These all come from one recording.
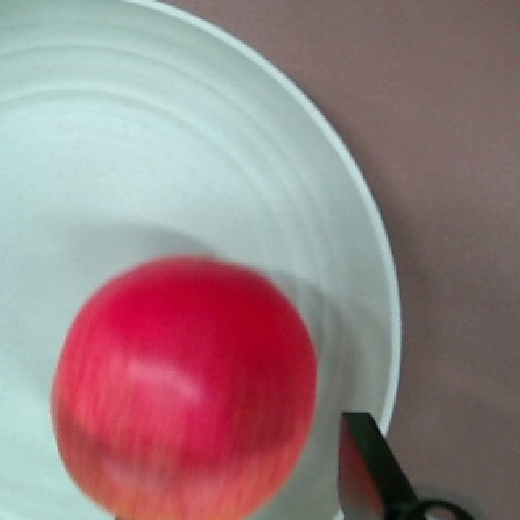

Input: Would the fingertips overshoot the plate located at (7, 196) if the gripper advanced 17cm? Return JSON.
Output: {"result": true}
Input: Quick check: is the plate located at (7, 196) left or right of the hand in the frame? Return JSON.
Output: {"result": "left"}
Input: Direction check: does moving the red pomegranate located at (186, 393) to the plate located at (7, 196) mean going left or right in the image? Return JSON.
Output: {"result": "left"}
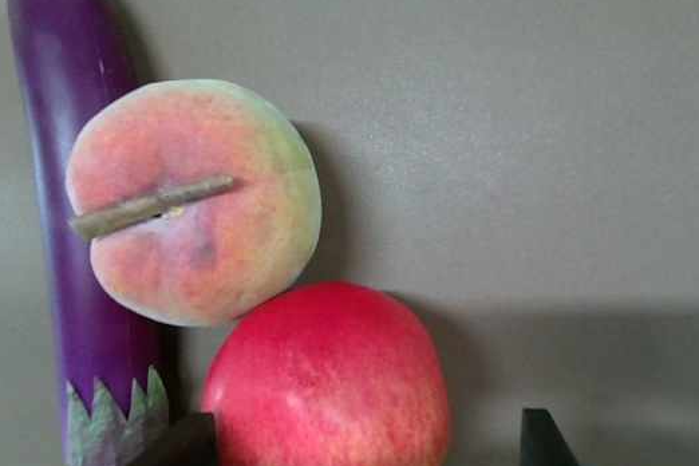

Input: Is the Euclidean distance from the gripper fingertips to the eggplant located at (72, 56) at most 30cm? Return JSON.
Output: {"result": true}
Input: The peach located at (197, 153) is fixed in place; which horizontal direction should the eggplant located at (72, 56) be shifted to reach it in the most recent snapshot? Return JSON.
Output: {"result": "right"}
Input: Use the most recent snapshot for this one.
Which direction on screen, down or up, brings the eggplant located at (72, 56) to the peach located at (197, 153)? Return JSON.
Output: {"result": "down"}
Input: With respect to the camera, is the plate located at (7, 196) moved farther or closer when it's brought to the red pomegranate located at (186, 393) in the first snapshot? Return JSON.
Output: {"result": "closer"}
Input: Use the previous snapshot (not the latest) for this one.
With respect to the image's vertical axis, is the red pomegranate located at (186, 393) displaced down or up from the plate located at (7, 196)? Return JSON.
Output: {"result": "down"}
